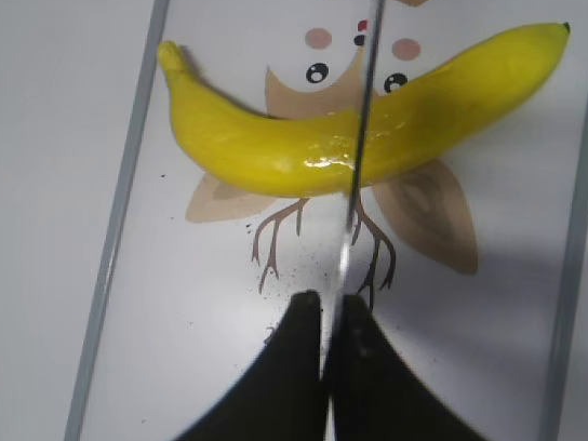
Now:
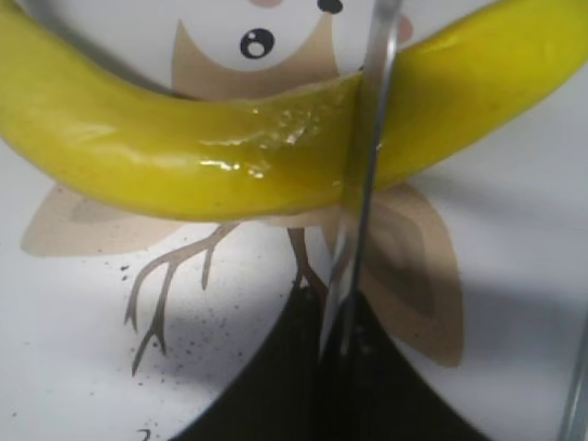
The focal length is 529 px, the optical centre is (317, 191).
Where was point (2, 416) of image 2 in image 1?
[184, 323]
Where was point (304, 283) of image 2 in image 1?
[363, 226]
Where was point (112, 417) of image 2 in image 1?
[249, 321]
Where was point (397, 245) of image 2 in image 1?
[424, 195]
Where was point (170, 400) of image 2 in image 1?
[284, 308]
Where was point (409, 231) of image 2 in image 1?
[431, 185]
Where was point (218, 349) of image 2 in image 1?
[311, 273]
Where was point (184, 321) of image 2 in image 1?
[288, 256]
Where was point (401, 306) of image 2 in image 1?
[431, 236]
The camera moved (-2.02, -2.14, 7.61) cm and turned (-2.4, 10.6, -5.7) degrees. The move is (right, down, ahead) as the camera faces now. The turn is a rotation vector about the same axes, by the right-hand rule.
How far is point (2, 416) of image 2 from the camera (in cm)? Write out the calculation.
In image 1: (184, 323)
Lens distortion: small
Without the rotation = (184, 323) rotated by (2.4, -10.6, 5.7) degrees = (63, 288)
Parallax in y = 288 − 416 = -128 px
Pixels from centre = 288 − 191 = 97 px
Depth = (focal length × move down − pixels from centre × move ahead) ÷ parallax = (529 × (-2.14) − 97 × 7.61) ÷ (-128) = (-1132.06 − 738.17) ÷ (-128) = -1870.23 ÷ (-128) = 14.6 cm
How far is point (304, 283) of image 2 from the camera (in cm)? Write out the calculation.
In image 1: (363, 226)
Lens distortion: small
Without the rotation = (363, 226) rotated by (2.4, -10.6, 5.7) degrees = (262, 203)
Parallax in y = 203 − 283 = -80 px
Pixels from centre = 203 − 191 = 12 px
Depth = (focal length × move down − pixels from centre × move ahead) ÷ parallax = (529 × (-2.14) − 12 × 7.61) ÷ (-80) = (-1132.06 − 91.32) ÷ (-80) = -1223.38 ÷ (-80) = 15.3 cm
